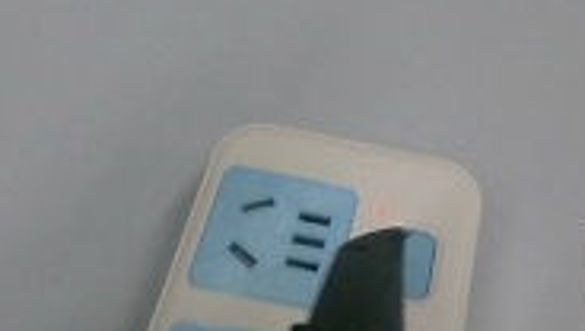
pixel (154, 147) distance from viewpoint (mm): 223
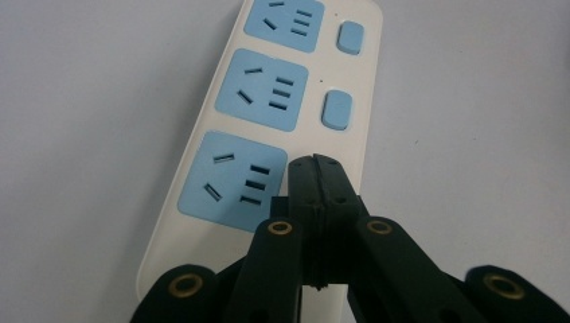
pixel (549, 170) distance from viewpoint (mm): 172
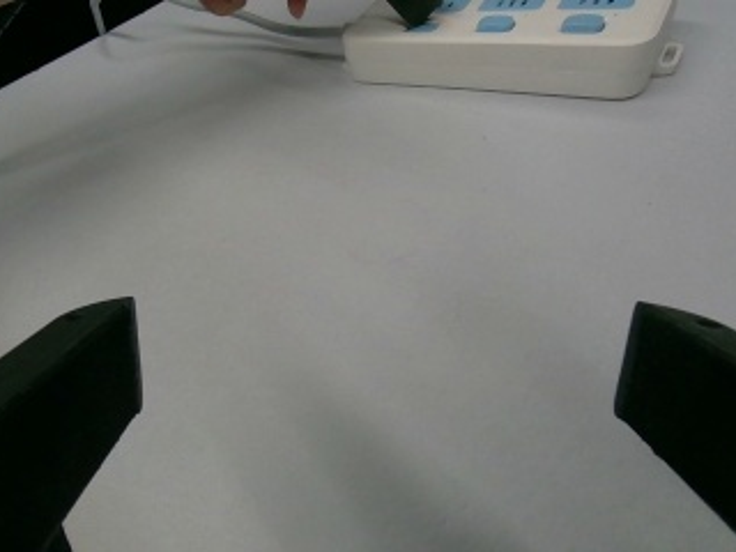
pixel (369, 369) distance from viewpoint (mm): 184
